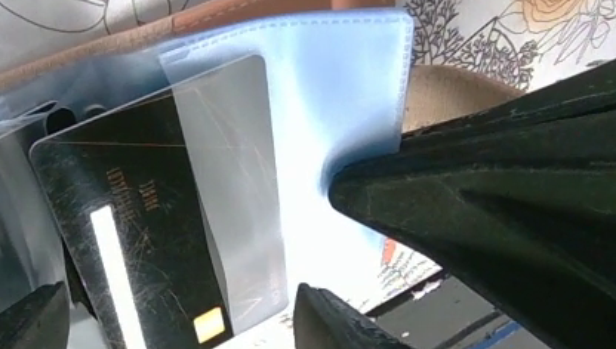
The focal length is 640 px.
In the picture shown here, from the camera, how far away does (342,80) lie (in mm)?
154

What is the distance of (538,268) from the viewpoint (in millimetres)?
162

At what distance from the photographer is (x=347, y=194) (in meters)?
0.17

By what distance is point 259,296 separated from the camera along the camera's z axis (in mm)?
184

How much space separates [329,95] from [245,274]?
0.05 meters

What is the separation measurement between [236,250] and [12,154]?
67 mm

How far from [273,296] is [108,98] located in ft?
0.28

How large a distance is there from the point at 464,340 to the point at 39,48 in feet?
0.78

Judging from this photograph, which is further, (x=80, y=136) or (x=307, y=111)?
(x=307, y=111)

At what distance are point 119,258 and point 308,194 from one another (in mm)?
58

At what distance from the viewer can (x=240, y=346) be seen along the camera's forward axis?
209 mm

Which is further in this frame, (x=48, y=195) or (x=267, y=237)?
(x=267, y=237)

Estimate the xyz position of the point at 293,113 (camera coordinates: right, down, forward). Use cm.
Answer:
(-0.4, -1.5, 15.6)

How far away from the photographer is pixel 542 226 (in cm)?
15.0

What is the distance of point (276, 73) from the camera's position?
0.15m

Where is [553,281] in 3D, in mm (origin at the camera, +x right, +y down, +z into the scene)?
(57, 26, 163)

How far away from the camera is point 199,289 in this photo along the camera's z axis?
6.44 inches

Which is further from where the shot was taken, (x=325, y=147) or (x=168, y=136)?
(x=325, y=147)

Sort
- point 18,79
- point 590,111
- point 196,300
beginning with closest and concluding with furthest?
1. point 18,79
2. point 590,111
3. point 196,300

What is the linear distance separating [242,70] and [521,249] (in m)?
0.08

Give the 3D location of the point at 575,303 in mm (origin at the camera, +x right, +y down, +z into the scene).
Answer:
(62, 31, 162)

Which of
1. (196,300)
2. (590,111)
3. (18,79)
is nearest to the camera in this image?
(18,79)

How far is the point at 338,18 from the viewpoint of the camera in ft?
0.48
